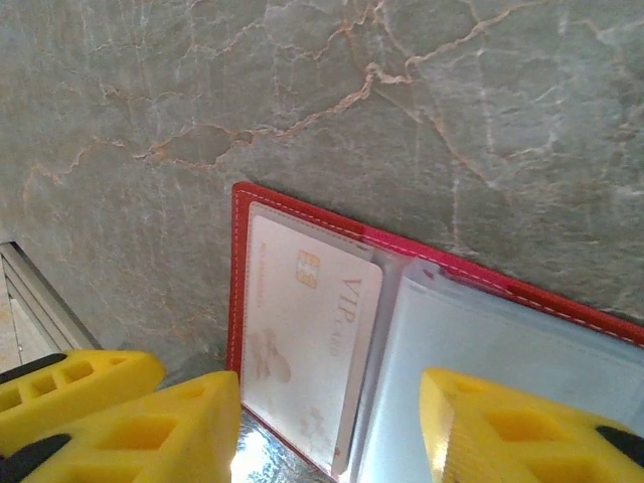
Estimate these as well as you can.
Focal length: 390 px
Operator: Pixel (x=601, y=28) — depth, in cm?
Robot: 7.5
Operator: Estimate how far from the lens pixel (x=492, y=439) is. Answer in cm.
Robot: 6.1
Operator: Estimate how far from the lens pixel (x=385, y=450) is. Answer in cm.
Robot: 12.3
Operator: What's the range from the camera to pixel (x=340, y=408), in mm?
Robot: 134
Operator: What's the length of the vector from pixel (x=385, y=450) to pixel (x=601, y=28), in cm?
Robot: 12.2
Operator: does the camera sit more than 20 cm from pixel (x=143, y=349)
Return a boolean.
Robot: True
